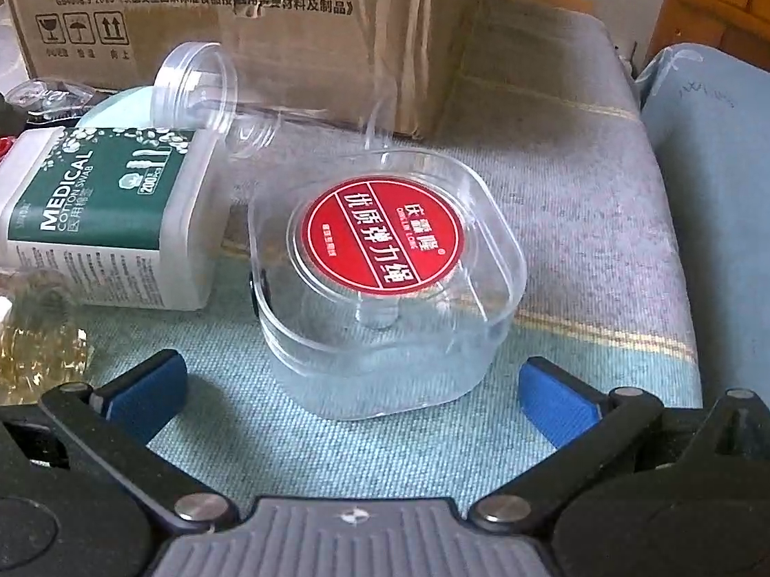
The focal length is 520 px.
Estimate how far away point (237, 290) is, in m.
0.174
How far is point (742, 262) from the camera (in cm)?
33.1
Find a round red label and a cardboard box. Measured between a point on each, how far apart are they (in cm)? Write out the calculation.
Round red label: at (377, 235), depth ≈ 13.7 cm
Cardboard box: at (102, 7), depth ≈ 21.6 cm
Offset across the image ≈ 17.5 cm
Depth offset = 21.6 - 13.7 = 7.9 cm
Straight-line distance = sqrt(offset across the image^2 + depth offset^2) = sqrt(17.5^2 + 7.9^2) = 19.2 cm
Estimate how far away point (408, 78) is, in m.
0.205
